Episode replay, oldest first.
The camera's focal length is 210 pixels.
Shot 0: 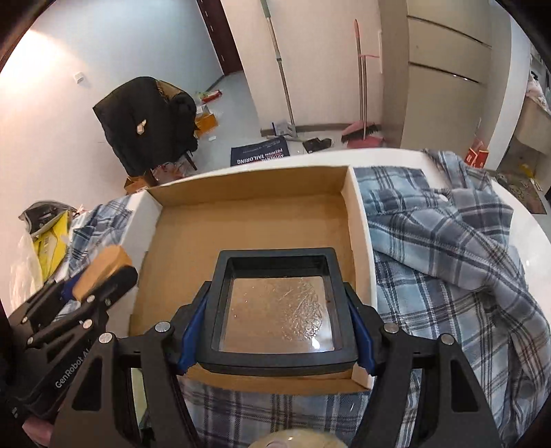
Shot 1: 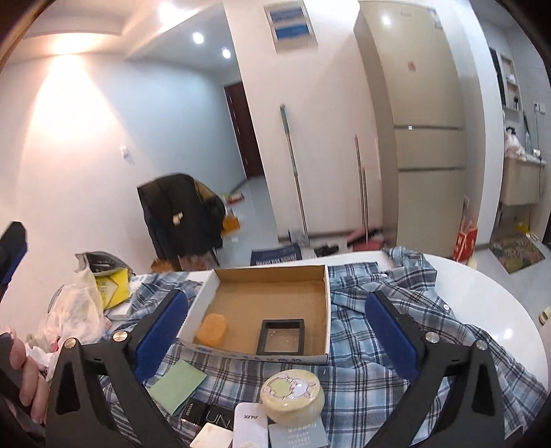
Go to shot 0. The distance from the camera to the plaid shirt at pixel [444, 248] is 5.5 inches.
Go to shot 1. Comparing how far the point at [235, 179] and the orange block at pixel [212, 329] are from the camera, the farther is the point at [235, 179].
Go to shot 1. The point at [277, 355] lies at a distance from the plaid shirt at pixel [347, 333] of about 4.5 inches.
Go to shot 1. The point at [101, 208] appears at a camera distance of 53.1 inches.
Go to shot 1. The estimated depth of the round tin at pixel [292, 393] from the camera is 7.1 inches.
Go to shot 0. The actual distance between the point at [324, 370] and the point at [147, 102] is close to 55.3 inches.
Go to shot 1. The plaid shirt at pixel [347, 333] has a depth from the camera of 11.2 inches.
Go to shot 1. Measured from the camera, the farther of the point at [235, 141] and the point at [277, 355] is the point at [235, 141].
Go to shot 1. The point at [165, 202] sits 55.0 inches from the camera.
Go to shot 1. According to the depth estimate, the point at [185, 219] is 56.5 inches from the camera.
